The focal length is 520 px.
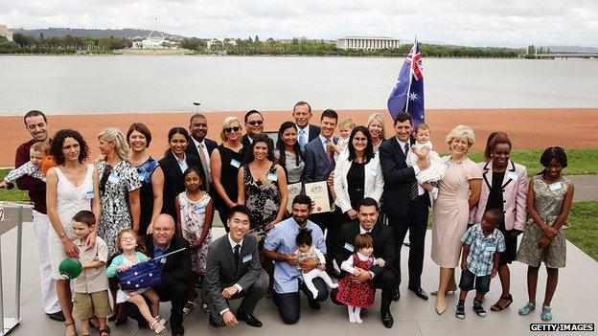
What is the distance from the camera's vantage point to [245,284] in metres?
5.20

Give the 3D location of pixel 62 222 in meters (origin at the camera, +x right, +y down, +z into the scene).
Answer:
(-2.20, 0.51, 4.86)

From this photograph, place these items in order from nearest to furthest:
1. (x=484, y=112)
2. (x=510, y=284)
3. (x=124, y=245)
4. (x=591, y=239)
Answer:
(x=124, y=245) < (x=510, y=284) < (x=591, y=239) < (x=484, y=112)

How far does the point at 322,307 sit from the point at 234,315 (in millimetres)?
957

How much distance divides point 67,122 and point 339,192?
25.4 metres

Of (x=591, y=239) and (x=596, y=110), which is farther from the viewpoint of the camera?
(x=596, y=110)

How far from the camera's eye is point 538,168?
12.6m

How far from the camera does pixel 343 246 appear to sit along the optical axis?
5461mm

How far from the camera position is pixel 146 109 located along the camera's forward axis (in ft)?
118

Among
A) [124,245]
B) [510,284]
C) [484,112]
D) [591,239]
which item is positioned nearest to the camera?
[124,245]

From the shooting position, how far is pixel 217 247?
5.20 metres

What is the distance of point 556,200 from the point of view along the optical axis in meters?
5.12

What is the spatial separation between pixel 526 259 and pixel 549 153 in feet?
3.74

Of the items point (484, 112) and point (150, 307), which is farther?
point (484, 112)

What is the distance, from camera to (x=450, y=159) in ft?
18.3

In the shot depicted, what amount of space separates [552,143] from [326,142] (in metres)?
17.0

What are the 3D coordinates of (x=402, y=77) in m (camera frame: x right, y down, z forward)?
(1.55, -1.35, 7.78)

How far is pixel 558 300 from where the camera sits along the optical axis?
5.83m

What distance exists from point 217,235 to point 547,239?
4.66 meters

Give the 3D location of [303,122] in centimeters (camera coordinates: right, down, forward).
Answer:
(5, -58, 662)

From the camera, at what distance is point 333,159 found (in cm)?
630

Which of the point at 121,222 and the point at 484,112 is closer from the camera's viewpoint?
the point at 121,222

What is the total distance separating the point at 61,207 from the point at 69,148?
55 cm
